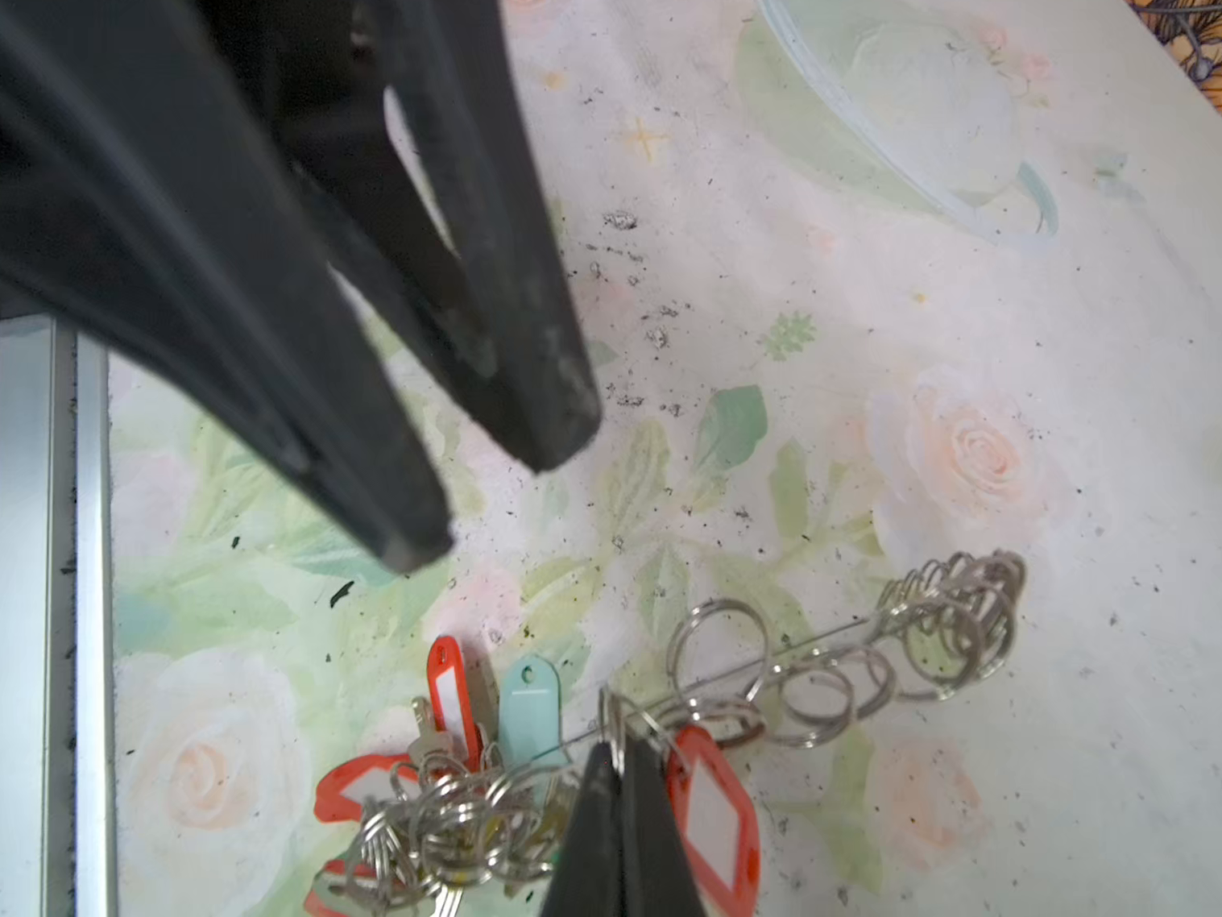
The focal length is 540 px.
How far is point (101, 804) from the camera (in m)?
0.186
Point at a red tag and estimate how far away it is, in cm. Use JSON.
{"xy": [444, 666], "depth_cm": 20.1}
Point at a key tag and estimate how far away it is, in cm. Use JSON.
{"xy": [530, 686], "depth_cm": 21.1}
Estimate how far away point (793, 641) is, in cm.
22.9
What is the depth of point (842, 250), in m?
0.306
